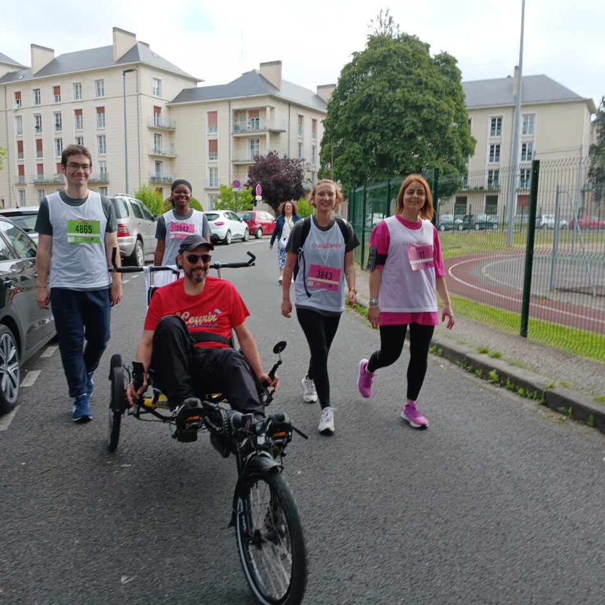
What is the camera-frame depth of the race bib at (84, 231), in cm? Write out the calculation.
Opposite edges: (66, 231), (100, 231)
Real span across the view ≈ 22.5 cm
Span in pixels = 100 - 66 = 34 px
Focal length ≈ 610 px
Distance from the camera = focal length × real span / span in pixels = 610 × 22.5 / 34 = 403.7 cm
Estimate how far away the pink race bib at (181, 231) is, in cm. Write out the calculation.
Opposite edges: (169, 230), (197, 231)
Real span across the view ≈ 24.4 cm
Span in pixels = √((197 - 169)² + (231 - 230)²) = 28 px
Distance from the camera = focal length × real span / span in pixels = 610 × 24.4 / 28 = 531.6 cm
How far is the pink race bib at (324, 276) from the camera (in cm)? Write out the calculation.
Opposite edges: (307, 274), (340, 278)
Real span across the view ≈ 21.9 cm
Span in pixels = √((340 - 307)² + (278 - 274)²) = 33 px
Distance from the camera = focal length × real span / span in pixels = 610 × 21.9 / 33 = 404.8 cm
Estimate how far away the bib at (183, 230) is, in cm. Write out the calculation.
Opposite edges: (169, 231), (196, 231)
Real span across the view ≈ 24.0 cm
Span in pixels = 196 - 169 = 27 px
Distance from the camera = focal length × real span / span in pixels = 610 × 24.0 / 27 = 542.2 cm
